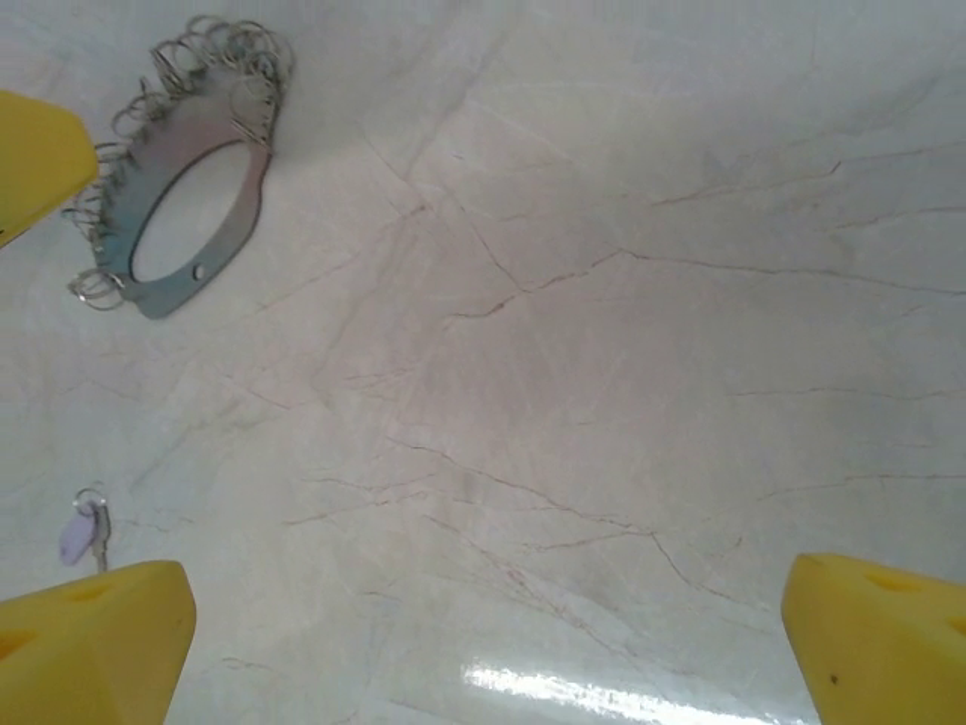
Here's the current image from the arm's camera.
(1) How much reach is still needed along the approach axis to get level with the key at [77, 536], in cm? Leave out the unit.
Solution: 19.8
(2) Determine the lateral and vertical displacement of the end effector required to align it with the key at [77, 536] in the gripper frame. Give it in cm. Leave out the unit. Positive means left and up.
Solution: +23.9, -17.3
